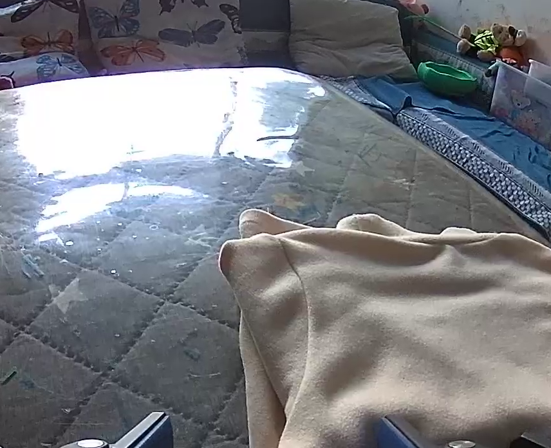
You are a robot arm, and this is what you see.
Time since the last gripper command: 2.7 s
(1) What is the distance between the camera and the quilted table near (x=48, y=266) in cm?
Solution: 24.0
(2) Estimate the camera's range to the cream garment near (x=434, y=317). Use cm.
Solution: 22.0
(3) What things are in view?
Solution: Folded cloth, covered table, cushions, green bowl, soft toys, plastic bin
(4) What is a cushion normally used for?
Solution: Resting or leaning on comfortably
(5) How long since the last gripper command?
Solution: 2.7 s
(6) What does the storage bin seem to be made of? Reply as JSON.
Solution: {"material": "plastic"}
